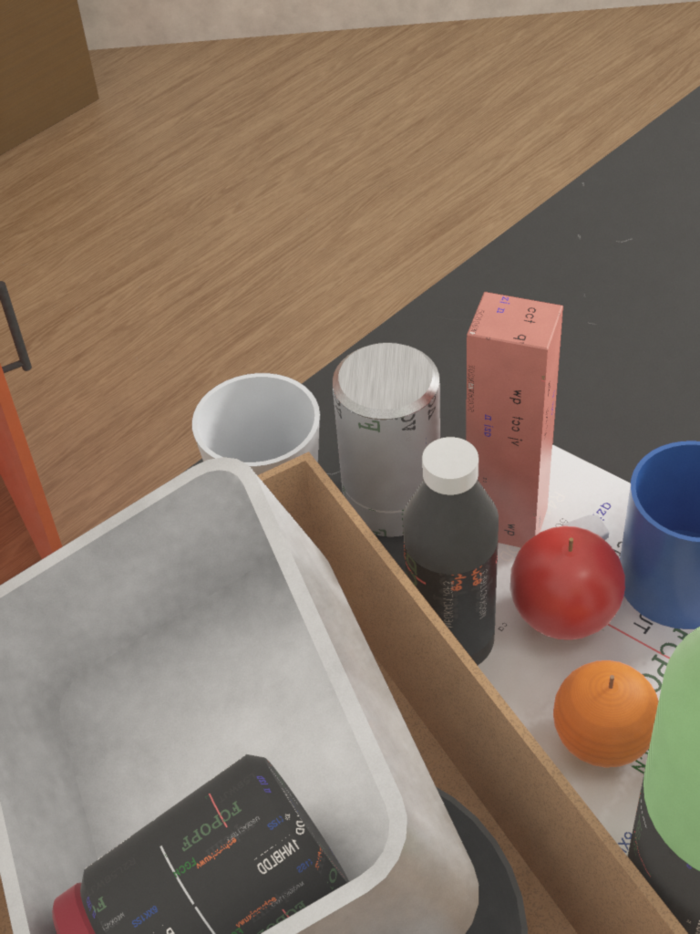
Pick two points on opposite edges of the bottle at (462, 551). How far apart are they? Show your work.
True size ≈ 5.2 cm
Edge pixels: (404, 551), (497, 551)
Size in the image = 497 − 404 = 93 px
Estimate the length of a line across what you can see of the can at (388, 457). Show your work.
True size ≈ 13.2 cm
Edge pixels: (384, 343), (391, 536)
Size in the image = √((391 − 384)² + (536 − 343)²) = 193 px
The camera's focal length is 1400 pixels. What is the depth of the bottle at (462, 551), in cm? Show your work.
Depth = focal length × true size / size in the image = 1400 × 5.2 / 93 = 78.3 cm
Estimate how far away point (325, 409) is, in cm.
101.2
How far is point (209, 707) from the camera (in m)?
0.741
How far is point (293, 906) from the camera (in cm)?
59.9
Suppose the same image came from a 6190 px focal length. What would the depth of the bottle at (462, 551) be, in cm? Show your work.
Depth = focal length × true size / size in the image = 6190 × 5.2 / 93 = 346.1 cm
